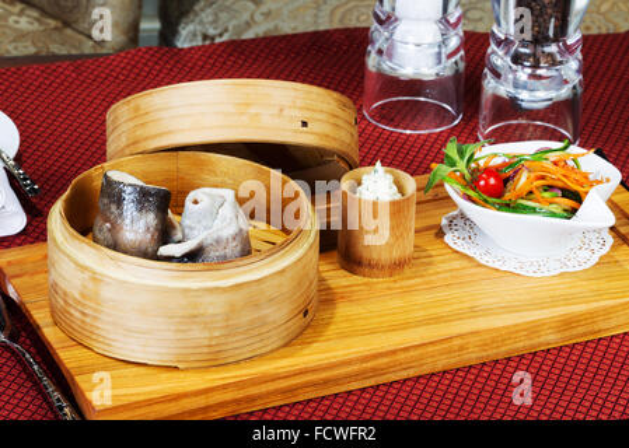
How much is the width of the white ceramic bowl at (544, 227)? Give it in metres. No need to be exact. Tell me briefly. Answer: I'd put it at 0.10 metres.
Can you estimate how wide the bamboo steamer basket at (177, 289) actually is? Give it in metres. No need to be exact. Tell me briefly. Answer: Close to 0.17 metres.
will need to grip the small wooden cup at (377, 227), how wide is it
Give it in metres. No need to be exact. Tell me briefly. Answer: 0.05 metres wide.
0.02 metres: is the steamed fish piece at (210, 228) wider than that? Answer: yes
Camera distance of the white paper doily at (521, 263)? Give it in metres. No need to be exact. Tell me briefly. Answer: Close to 1.10 metres.
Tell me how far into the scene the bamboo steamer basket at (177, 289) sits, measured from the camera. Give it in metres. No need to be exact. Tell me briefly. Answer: 0.95 metres from the camera.
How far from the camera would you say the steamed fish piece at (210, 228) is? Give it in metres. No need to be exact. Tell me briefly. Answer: I'd say 1.00 metres.
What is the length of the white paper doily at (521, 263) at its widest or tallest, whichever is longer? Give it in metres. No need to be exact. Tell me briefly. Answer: I make the white paper doily at (521, 263) about 0.12 metres.
